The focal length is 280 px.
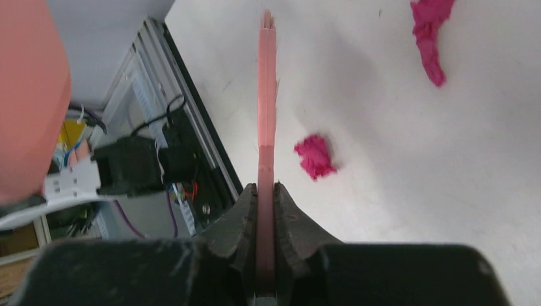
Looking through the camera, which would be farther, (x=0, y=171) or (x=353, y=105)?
(x=353, y=105)

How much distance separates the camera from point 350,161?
0.311 m

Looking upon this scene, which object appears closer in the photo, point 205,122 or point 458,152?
point 458,152

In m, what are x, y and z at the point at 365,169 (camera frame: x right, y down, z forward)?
(0.101, 0.018, 0.301)

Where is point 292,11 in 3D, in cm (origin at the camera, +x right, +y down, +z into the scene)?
(2.7, -17.4, 34.5)

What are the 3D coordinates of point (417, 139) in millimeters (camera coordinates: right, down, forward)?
(141, -13, 268)

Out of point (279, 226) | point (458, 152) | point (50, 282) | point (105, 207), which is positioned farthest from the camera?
point (105, 207)

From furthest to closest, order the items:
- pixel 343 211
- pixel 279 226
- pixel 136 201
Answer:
pixel 136 201 > pixel 343 211 > pixel 279 226

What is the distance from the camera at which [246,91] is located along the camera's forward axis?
0.399 meters

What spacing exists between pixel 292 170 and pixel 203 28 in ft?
0.898

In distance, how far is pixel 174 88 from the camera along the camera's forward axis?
0.504 m

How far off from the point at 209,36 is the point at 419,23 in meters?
0.303

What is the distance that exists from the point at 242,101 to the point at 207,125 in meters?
0.086

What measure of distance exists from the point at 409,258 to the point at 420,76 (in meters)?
0.277

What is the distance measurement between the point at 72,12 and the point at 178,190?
35.9 cm

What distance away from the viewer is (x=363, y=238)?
306 mm

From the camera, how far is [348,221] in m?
0.315

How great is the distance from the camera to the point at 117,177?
35.9 cm

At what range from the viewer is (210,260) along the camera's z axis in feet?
0.109

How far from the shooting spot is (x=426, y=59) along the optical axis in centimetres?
25.2

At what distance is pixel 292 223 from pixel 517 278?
253 millimetres

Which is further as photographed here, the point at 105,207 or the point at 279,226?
the point at 105,207

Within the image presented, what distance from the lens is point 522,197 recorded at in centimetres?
22.4
